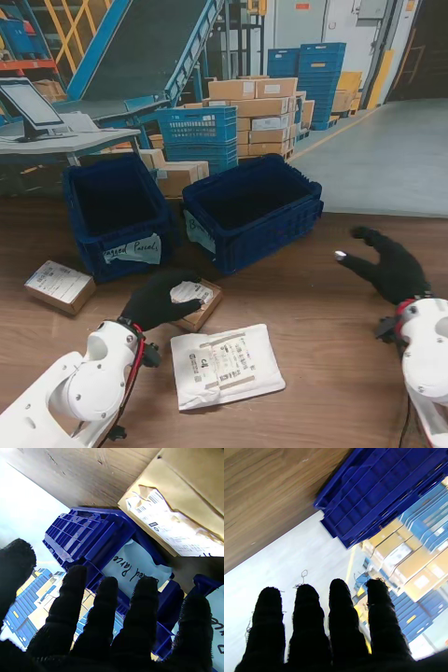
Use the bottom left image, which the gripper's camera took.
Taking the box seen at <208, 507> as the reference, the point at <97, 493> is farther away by 19.3 centimetres.
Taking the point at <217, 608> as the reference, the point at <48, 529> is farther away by 23.3 centimetres.
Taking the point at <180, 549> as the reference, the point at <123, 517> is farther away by 7.2 centimetres.
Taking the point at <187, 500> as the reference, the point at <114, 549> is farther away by 14.4 centimetres.
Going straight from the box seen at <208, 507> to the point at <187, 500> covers 1.5 centimetres.
